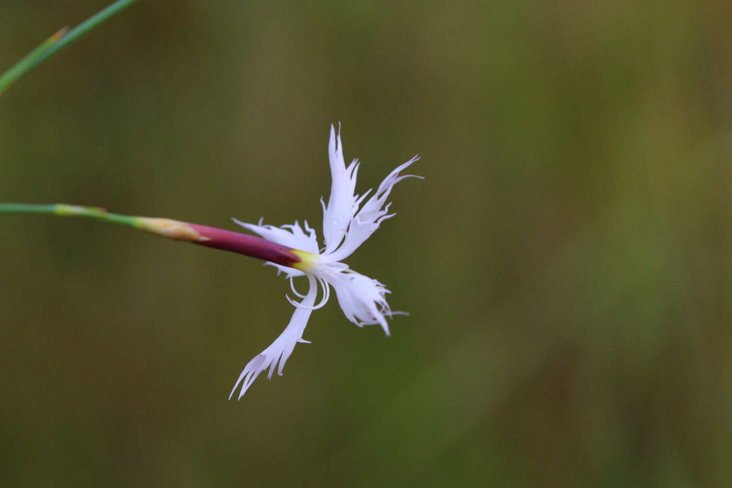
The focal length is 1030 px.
The straight-line distance between the point at 356,224 and the fringed white petal @ 338,194 is 5 millimetres.
The distance from the camera to the point at 207,236 is 114 millimetres.
The estimated depth of the fringed white petal @ 338,194 from the camera is 125 millimetres.
The distance from the point at 207,236 to the point at 344,201 is 19 millimetres.
The point at 303,254 has a depth from the camera of 126 millimetres.
The range from the camera to the point at 356,224 is 123 millimetres.
The range from the camera to the point at 344,201 is 125 millimetres.
